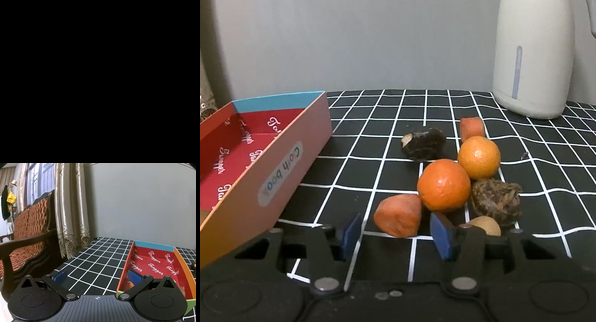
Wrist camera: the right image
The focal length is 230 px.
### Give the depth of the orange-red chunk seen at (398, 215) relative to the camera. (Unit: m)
0.141 m

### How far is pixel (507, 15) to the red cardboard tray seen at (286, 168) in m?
0.327 m

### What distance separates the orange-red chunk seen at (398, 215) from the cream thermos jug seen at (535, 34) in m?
0.282 m

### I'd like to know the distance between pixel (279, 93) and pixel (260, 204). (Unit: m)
0.443 m

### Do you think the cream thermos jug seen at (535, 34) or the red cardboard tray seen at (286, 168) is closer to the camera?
The red cardboard tray

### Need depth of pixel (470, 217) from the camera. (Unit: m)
0.165 m

